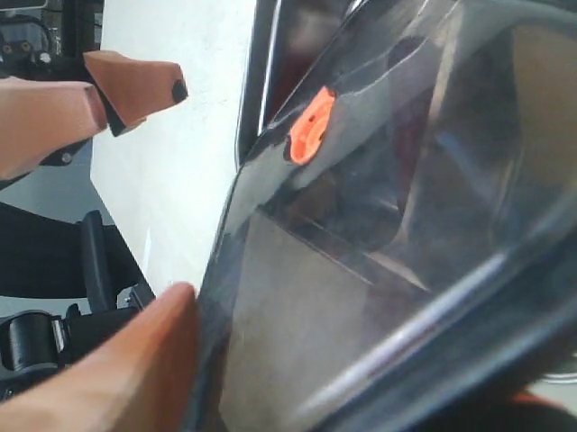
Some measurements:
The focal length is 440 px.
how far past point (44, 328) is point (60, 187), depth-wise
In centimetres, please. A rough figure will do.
The gap is 98 centimeters.
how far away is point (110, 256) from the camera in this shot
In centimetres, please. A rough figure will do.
The camera is 87 centimeters from point (110, 256).
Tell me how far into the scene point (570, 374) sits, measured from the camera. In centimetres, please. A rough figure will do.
Roughly 18 centimeters from the viewpoint.
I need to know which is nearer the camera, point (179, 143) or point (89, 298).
Point (179, 143), I think.
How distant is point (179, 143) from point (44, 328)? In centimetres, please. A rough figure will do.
~27 centimeters
